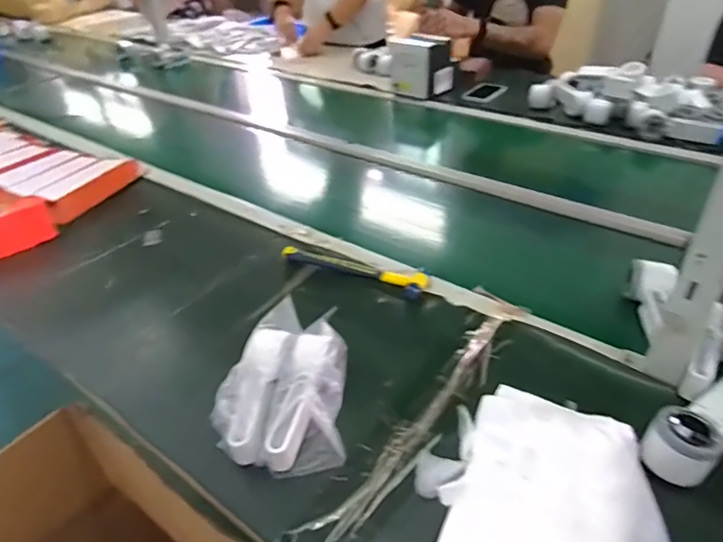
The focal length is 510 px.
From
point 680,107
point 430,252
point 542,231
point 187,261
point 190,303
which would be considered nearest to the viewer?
point 190,303

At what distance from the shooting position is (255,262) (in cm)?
86.1

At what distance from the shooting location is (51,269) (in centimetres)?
92.3

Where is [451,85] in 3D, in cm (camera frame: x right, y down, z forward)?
(25.6, -53.0, 146.2)

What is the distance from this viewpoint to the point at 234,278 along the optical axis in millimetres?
829

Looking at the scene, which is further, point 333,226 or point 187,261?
point 333,226

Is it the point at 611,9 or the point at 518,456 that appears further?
the point at 611,9

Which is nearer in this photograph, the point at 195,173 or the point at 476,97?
the point at 476,97

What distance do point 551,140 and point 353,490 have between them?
177.5 cm

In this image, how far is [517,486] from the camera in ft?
1.496

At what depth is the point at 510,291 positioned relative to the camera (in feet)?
6.763

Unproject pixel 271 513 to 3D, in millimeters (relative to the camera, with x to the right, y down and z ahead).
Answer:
(-112, 302, 638)

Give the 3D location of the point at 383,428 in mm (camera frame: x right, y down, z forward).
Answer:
(25, 180, 585)

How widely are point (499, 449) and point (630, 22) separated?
2433 mm

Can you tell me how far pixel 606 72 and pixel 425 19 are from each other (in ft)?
1.820

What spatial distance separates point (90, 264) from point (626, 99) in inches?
47.55

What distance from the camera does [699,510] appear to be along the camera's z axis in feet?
1.600

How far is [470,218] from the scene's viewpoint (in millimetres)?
2269

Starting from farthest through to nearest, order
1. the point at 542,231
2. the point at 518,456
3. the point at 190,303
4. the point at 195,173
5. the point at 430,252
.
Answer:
the point at 430,252, the point at 195,173, the point at 542,231, the point at 190,303, the point at 518,456

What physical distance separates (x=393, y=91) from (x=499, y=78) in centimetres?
36.2

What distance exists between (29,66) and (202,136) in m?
0.748

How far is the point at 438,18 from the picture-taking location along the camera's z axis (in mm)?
1532

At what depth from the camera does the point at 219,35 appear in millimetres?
1994
